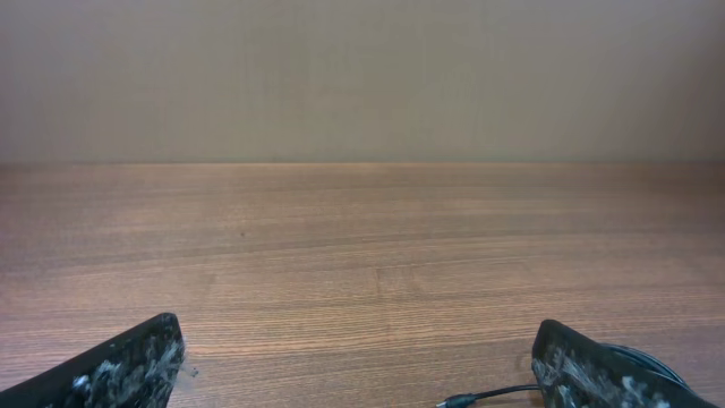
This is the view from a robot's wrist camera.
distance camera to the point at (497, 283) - 37.8 centimeters
